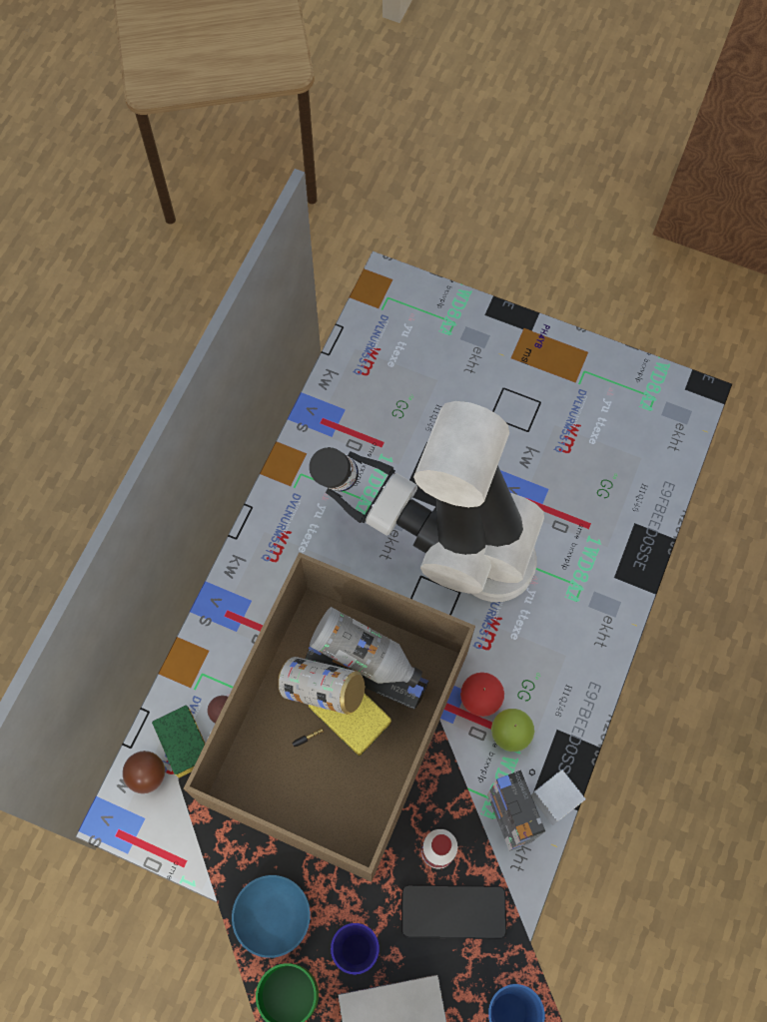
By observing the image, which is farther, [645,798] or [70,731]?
[645,798]

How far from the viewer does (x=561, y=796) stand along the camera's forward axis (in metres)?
1.84

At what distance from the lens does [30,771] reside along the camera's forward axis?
197.8 centimetres

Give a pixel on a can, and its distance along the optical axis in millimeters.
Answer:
(322, 685), 1779 millimeters

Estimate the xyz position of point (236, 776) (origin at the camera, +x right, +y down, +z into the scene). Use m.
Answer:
(-0.237, 0.428, 1.902)

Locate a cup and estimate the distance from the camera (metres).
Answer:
[355, 948], 1.809 metres

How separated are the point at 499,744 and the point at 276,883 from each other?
1.348ft

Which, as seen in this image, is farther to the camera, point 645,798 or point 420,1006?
point 645,798

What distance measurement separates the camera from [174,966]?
2474 mm

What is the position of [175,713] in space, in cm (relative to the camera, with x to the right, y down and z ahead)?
(-33.5, 32.6, 190.6)

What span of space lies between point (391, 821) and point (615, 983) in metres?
1.04

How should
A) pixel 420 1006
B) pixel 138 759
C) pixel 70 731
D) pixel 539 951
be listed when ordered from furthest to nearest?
pixel 539 951 → pixel 70 731 → pixel 138 759 → pixel 420 1006

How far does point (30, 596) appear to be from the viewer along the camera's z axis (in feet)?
9.07

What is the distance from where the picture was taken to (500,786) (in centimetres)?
173.7

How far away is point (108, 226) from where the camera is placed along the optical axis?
3.13 m

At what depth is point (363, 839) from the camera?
1868mm

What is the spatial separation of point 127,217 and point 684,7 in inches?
67.32

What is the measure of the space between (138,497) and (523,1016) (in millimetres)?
1014

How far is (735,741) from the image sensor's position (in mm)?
2651
